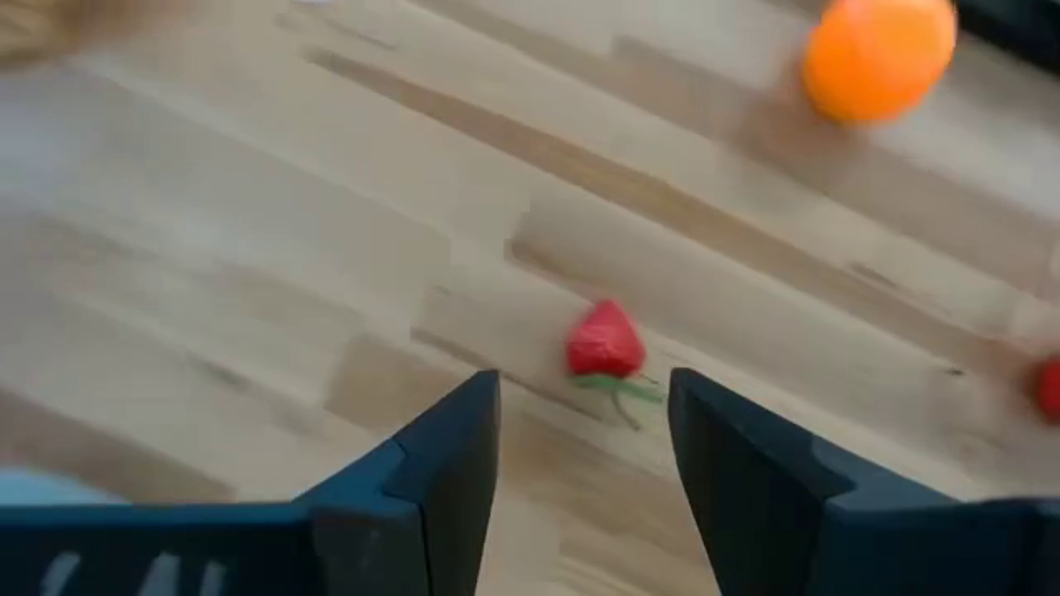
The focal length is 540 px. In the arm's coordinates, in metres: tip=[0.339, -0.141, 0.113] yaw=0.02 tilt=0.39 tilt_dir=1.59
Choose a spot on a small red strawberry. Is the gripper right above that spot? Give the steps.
Small red strawberry: at (605, 345)
Where the gripper would land: (562, 354)
Offset right in the image: about 0.017 m
Offset up in the image: about 0.005 m
Image right, in the arm's axes = (cos(yaw), sin(yaw)) = (cos(0.02), sin(0.02)) = (1.000, 0.020)
Image up, in the arm's axes = (-sin(yaw), cos(yaw)) = (-0.020, 1.000)
Move = offset right * image right + offset up * image up = 0.017 * (1.000, 0.020) + 0.005 * (-0.020, 1.000) = (0.017, 0.005) m
Target = tip + move = (0.339, -0.141) + (0.017, 0.005) = (0.356, -0.136) m
Length of the move = sqrt(0.017^2 + 0.005^2) = 0.018 m
Lined up (within 0.02 m)? 0.018 < 0.02, so yes
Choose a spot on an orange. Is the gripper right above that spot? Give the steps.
Orange: at (876, 57)
Where the gripper would land: (562, 354)
Offset right in the image: about 0.118 m
Offset up in the image: about 0.115 m
Image right, in the arm's axes = (cos(yaw), sin(yaw)) = (cos(0.02), sin(0.02)) = (1.000, 0.020)
Image up, in the arm's axes = (-sin(yaw), cos(yaw)) = (-0.020, 1.000)
Move = offset right * image right + offset up * image up = 0.118 * (1.000, 0.020) + 0.115 * (-0.020, 1.000) = (0.116, 0.117) m
Target = tip + move = (0.339, -0.141) + (0.116, 0.117) = (0.455, -0.024) m
Length of the move = sqrt(0.116^2 + 0.117^2) = 0.165 m
Lined up (within 0.02 m)? 0.165 >= 0.02, so no
